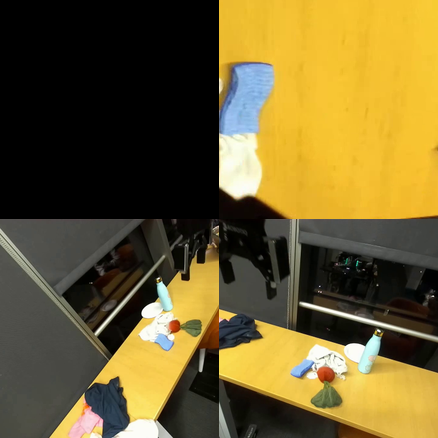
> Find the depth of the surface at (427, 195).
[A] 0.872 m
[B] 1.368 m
A
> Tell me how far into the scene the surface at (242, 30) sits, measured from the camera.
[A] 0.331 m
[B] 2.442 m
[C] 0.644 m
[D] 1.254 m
C
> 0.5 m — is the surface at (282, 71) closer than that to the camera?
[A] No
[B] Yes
A
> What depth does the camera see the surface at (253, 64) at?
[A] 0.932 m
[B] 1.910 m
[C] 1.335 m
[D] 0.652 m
D
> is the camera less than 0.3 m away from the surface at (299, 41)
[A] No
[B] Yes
A
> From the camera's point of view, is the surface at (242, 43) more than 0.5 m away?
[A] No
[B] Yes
B
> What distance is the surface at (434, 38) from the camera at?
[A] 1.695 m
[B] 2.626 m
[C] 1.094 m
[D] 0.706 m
D
